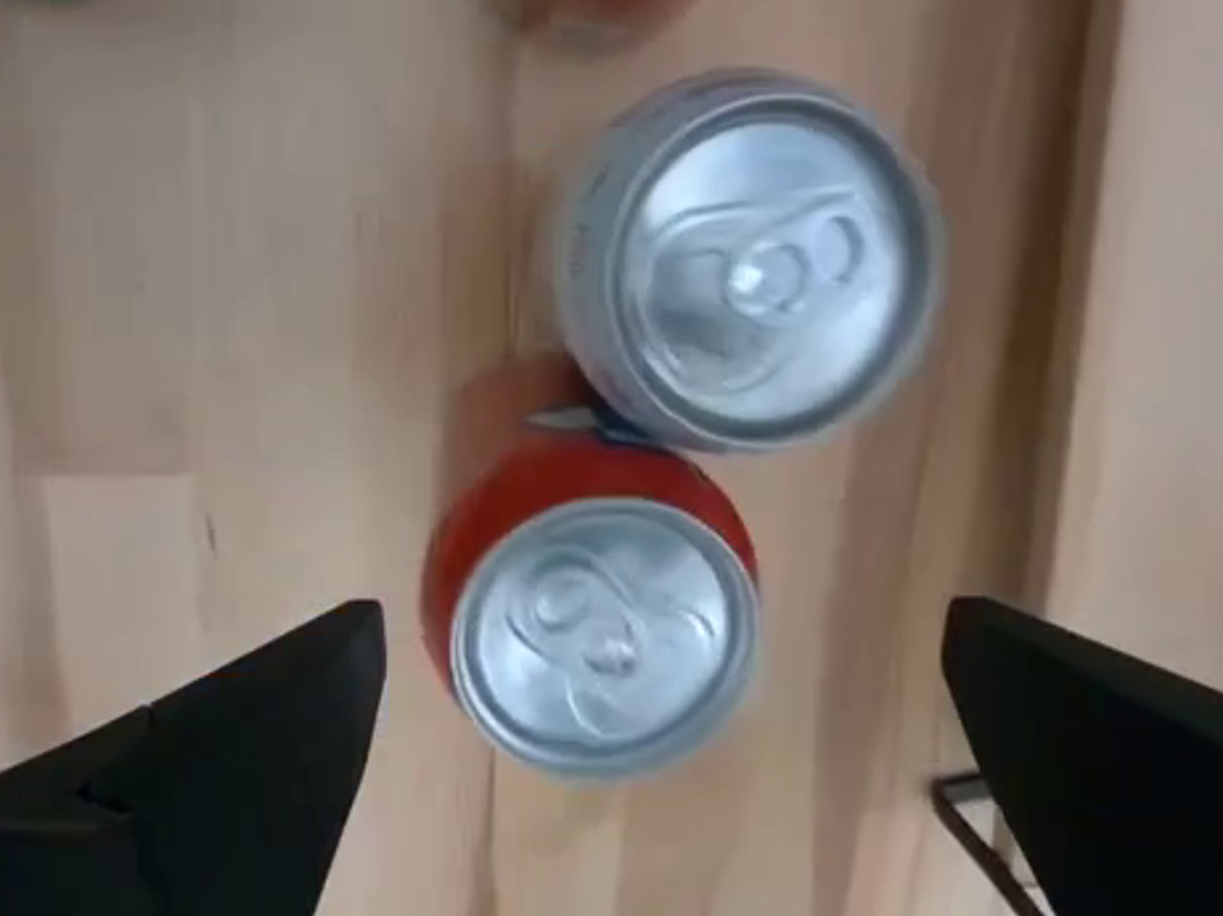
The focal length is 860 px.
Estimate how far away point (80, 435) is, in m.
0.235
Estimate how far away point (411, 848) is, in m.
0.289
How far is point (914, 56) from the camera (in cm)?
23.6
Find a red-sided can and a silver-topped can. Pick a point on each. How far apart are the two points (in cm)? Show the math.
Red-sided can: pixel (591, 604), depth ≈ 14.7 cm
Silver-topped can: pixel (745, 226), depth ≈ 13.3 cm
Difference in the image plane ≈ 6.5 cm
Depth difference = 14.7 - 13.3 = 1.4 cm
Distance = √(difference in the image plane² + depth difference²) = √(6.5² + 1.4²) = 6.6 cm
